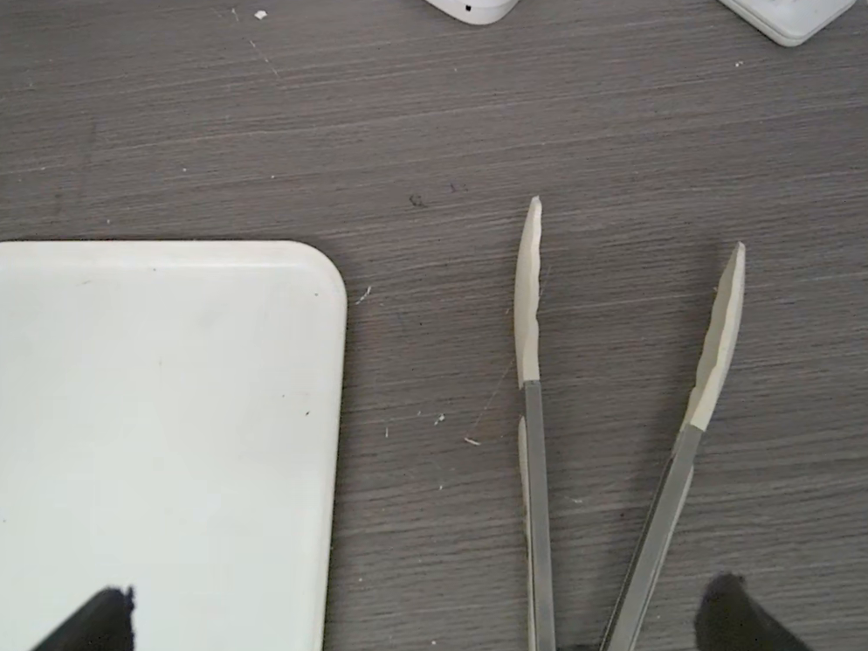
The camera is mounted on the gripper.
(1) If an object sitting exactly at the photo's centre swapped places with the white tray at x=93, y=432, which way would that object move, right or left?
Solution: left
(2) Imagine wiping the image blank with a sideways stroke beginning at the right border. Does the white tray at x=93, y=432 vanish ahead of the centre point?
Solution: no
